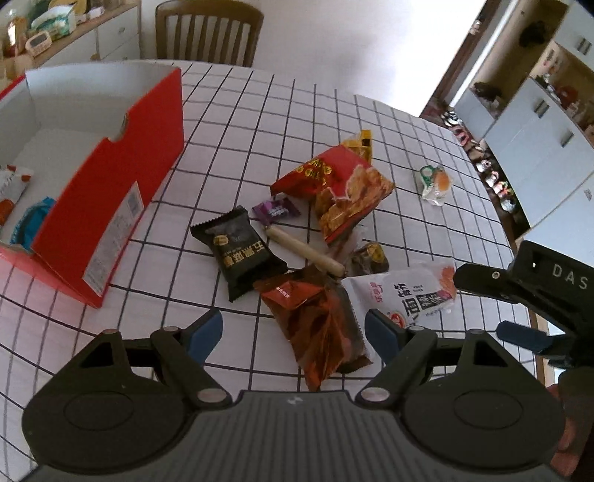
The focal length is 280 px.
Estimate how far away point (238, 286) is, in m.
0.207
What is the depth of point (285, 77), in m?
0.419
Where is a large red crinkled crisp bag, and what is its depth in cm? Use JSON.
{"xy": [342, 193], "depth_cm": 23.1}
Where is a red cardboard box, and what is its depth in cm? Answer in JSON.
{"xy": [111, 208], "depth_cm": 17.5}
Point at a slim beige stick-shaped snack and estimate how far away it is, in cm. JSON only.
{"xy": [304, 252], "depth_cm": 24.8}
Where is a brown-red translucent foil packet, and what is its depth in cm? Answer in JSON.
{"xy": [319, 326], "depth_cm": 17.3}
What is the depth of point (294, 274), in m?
0.196
